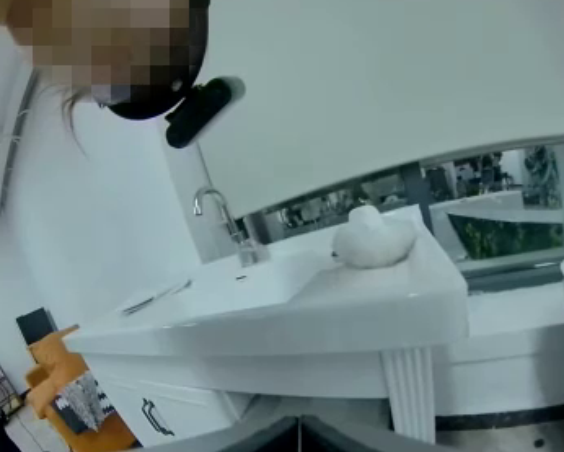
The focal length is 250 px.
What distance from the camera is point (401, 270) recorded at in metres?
0.298

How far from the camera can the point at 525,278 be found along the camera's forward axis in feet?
2.174

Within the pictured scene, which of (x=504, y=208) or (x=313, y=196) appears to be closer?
(x=313, y=196)

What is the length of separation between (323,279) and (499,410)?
2.769 feet

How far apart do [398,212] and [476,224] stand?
1.017 m

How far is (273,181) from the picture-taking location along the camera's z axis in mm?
946

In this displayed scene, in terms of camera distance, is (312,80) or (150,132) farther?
(150,132)

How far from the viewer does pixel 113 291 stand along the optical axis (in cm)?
131.0

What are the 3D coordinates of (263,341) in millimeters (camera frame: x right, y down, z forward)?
(-20, 114, 226)

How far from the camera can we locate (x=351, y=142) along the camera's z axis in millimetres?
802

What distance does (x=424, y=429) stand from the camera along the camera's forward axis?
192 mm

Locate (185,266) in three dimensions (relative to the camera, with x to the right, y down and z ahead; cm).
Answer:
(-40.0, 15.5, 97.5)

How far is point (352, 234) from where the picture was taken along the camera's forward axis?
39.5cm

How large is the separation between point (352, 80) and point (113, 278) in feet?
4.924

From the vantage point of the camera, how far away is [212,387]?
0.341 meters

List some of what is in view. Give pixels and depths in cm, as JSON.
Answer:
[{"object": "white vanity", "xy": [315, 310], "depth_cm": 19.7}]

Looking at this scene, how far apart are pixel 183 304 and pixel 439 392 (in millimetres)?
912

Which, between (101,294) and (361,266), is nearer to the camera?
(361,266)
